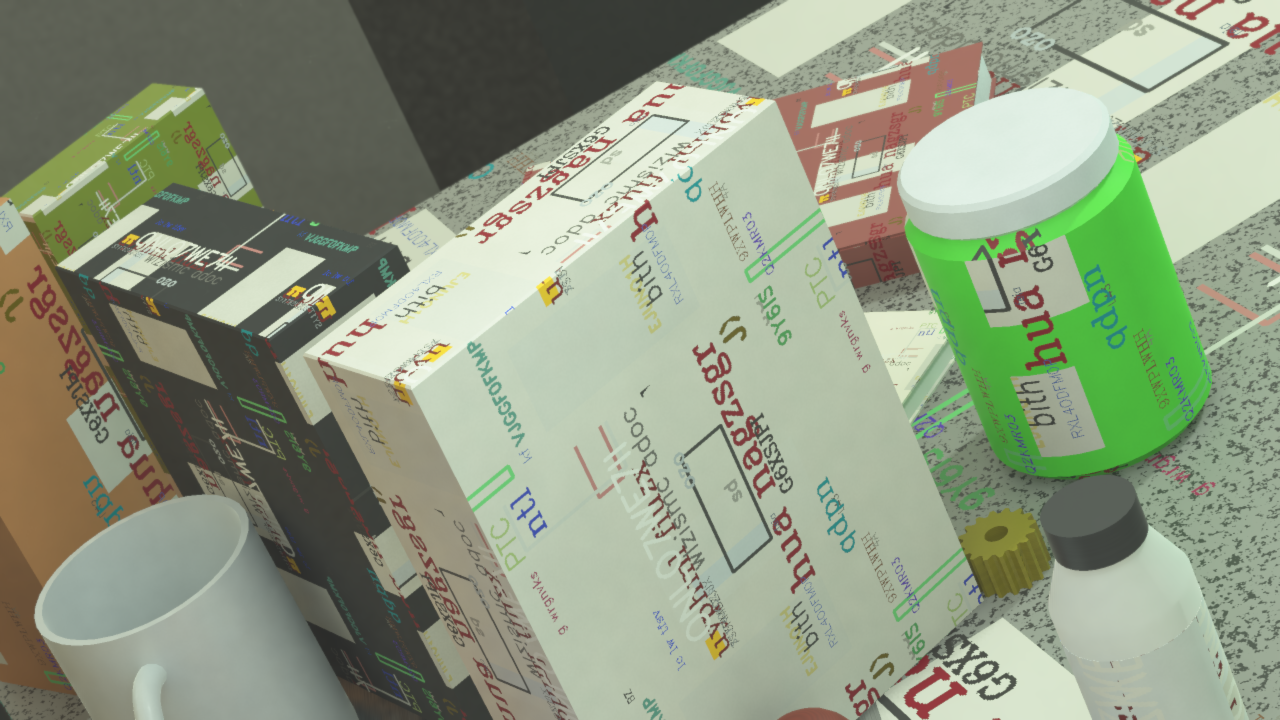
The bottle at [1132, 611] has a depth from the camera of 96cm.
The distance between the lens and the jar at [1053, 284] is 111cm.
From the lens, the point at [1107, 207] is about 111cm away.
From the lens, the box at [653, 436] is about 102cm away.
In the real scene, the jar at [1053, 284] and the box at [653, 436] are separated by 18cm, point to point.
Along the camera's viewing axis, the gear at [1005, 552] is 111cm out.
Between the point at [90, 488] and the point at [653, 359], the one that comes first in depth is the point at [653, 359].
